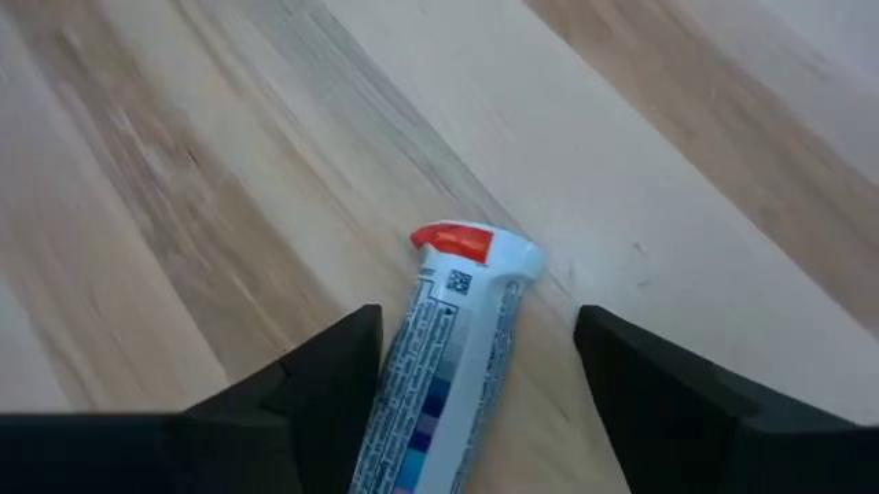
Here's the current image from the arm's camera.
- State the up/down offset of the red label at (462, 240) from the gripper's pointing line in the gripper frame.
- up: 2.3 cm
- In the image from the wrist camera, what shift lines the gripper up on the small toothpaste tube at (447, 362)?
- left: 0.9 cm, down: 0.0 cm
